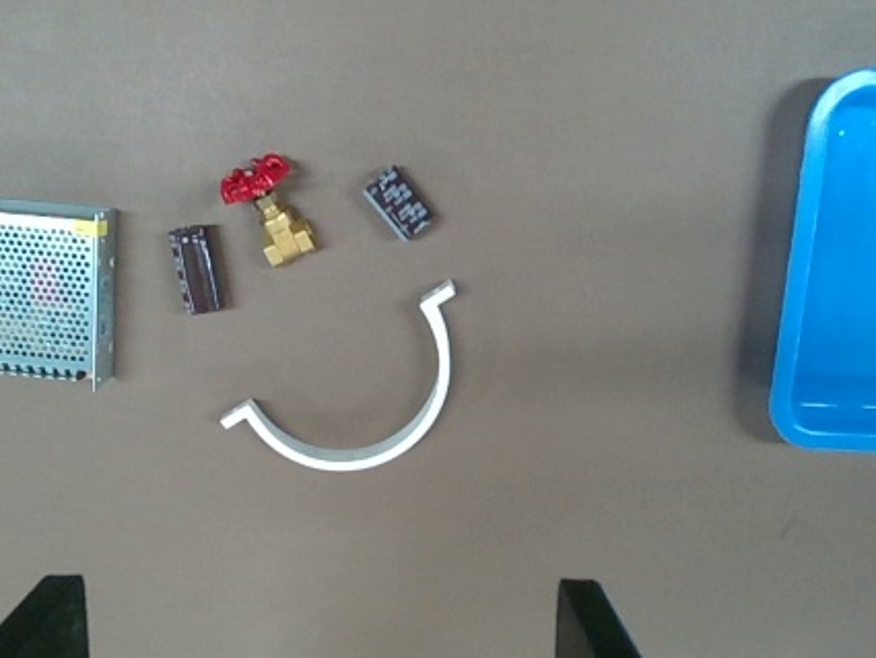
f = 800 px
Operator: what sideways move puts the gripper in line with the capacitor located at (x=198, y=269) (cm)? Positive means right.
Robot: -11.4
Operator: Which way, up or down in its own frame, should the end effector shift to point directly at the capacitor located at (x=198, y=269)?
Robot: up
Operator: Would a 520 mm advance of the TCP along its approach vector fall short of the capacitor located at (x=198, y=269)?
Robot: No
